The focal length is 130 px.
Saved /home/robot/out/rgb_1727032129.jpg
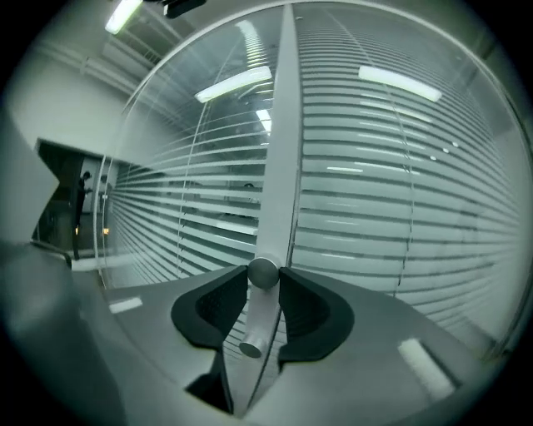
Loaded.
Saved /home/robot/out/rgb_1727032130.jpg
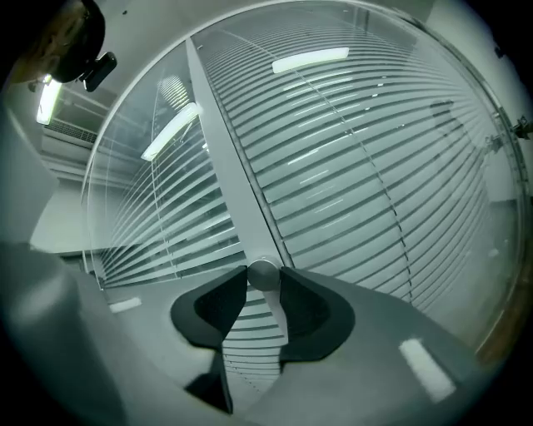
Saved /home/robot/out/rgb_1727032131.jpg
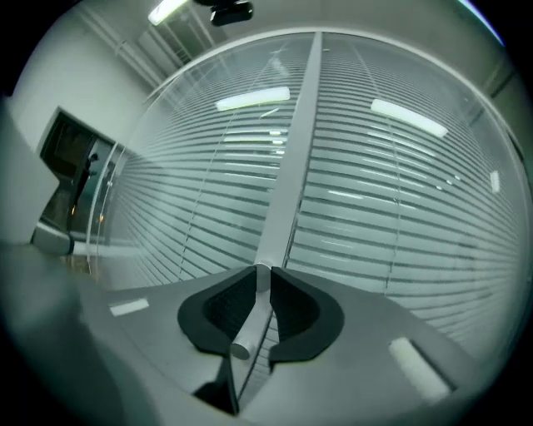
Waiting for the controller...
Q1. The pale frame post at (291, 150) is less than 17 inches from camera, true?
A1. Yes

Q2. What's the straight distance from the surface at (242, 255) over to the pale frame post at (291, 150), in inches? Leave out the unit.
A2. 7.3

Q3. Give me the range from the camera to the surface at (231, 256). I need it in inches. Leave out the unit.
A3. 7.8

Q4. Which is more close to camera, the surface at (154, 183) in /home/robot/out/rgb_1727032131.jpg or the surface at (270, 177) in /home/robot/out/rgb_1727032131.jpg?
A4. surface at (270, 177) in /home/robot/out/rgb_1727032131.jpg

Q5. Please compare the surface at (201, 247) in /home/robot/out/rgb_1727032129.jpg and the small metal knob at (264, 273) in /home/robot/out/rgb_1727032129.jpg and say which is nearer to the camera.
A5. small metal knob at (264, 273) in /home/robot/out/rgb_1727032129.jpg

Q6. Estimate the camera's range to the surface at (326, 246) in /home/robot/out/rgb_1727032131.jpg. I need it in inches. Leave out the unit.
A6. 6.2

